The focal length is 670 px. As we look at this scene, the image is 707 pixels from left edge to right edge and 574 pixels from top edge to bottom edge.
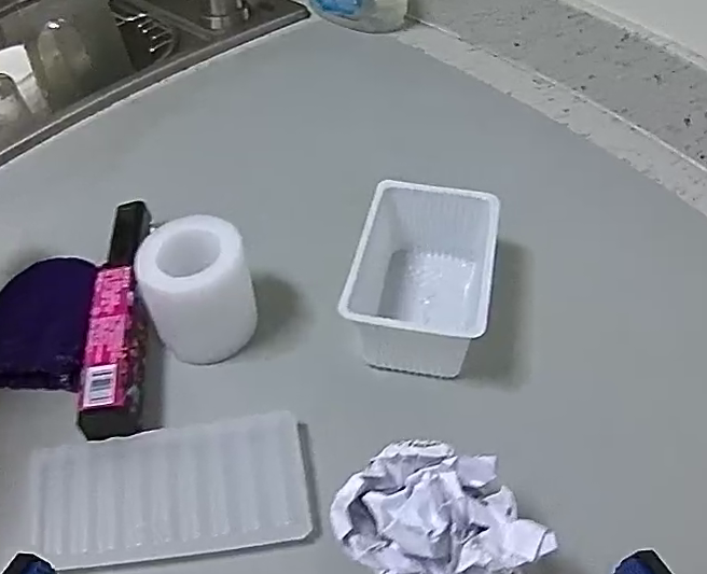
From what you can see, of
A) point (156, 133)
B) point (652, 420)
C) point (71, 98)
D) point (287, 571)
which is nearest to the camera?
point (287, 571)

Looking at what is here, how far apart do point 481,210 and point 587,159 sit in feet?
0.37

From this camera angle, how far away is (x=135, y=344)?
10.18 inches

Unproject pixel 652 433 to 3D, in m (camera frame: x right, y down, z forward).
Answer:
(0.118, 0.054, 0.236)

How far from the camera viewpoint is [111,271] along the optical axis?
27.9 cm

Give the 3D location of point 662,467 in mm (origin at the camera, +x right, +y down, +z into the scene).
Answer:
(118, 66, 226)

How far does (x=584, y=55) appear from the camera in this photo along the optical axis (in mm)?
377

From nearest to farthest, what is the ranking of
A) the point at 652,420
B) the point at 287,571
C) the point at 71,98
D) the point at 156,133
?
the point at 287,571 → the point at 652,420 → the point at 156,133 → the point at 71,98

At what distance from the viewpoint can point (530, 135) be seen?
1.214 feet

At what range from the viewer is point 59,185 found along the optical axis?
364 millimetres

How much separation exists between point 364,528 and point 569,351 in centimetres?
12.5

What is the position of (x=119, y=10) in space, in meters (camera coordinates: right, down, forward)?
(-0.218, -0.271, 0.567)

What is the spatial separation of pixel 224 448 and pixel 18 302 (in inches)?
5.48

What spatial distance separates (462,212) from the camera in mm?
286

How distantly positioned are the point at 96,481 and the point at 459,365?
0.468ft

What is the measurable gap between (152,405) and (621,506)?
0.19m

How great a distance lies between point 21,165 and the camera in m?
0.38

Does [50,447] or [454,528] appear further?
[50,447]

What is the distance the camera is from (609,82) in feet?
1.22

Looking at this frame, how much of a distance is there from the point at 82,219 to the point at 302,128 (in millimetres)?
136

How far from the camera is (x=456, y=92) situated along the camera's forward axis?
15.93 inches

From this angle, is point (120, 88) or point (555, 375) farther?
point (120, 88)

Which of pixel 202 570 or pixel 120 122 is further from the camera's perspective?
pixel 120 122
